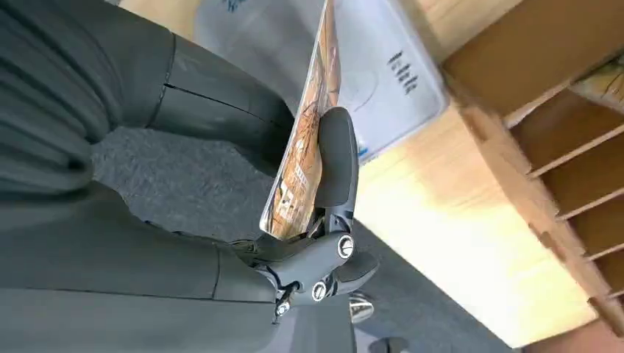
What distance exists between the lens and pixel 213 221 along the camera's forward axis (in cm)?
142.6

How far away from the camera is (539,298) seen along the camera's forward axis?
0.38 m

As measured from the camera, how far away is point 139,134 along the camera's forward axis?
1116 millimetres

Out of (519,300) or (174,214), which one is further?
(174,214)

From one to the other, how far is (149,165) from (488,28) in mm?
1248

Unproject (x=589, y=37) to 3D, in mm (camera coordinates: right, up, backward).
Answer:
(119, 61, -136)

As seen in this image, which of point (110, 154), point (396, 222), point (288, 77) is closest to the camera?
point (288, 77)

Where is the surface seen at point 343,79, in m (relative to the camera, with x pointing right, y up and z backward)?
(0.016, 0.052, -0.164)

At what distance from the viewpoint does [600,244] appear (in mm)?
153

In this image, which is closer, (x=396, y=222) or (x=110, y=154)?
(x=396, y=222)

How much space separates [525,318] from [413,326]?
6.230 ft

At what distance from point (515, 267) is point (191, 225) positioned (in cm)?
134.4

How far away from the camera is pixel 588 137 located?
0.13 m

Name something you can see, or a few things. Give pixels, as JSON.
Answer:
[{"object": "thin orange-patterned card", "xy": [305, 136]}]

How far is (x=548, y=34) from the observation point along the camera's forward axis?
0.496ft

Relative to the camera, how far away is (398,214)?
27.7 centimetres

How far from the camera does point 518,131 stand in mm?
161

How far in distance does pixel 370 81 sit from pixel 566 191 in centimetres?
11.0
